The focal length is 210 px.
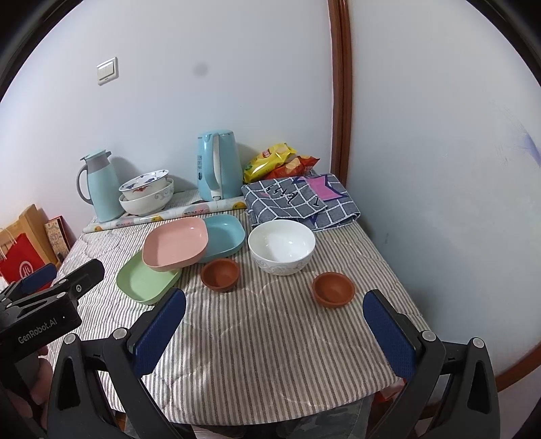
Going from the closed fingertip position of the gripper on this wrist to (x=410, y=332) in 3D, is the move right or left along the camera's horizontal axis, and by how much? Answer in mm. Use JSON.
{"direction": "right", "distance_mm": 56}

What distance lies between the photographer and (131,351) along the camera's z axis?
0.056 metres

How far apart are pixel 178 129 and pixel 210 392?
0.709m

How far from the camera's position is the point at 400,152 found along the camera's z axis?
0.433 meters

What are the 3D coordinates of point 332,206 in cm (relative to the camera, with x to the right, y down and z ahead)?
(14.5, -6.0, 51.0)

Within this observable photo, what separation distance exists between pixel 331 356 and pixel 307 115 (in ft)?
2.312

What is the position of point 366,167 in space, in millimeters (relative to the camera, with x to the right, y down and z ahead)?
(296, -202, 603)

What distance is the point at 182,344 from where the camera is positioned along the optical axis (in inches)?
10.53

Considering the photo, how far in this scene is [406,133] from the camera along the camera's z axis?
386mm

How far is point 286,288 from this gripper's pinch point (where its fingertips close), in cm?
24.0

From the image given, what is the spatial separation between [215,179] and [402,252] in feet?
1.762

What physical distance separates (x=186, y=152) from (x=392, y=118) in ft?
2.113

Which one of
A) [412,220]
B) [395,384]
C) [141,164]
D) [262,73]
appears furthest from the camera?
[141,164]

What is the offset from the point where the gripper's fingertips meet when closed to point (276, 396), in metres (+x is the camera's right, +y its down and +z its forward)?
(0.001, 0.184, 0.081)

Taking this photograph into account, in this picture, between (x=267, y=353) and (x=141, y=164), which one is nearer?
(x=267, y=353)

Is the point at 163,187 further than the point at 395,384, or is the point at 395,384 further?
the point at 163,187

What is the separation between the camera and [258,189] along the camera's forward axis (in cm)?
53.6

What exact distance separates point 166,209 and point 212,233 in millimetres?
198

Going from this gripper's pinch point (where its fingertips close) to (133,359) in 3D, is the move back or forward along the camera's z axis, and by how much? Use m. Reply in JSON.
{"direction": "back", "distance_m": 0.075}

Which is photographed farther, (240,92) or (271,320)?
(240,92)

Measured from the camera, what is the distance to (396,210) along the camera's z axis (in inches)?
19.59

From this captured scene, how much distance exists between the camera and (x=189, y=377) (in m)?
0.226

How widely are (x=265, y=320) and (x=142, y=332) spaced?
265mm

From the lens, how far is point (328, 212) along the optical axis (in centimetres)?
50.6

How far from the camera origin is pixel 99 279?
11.8cm

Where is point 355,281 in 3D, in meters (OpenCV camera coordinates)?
(0.152, 0.097, 0.363)

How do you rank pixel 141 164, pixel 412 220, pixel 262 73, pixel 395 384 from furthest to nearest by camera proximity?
pixel 141 164, pixel 262 73, pixel 412 220, pixel 395 384
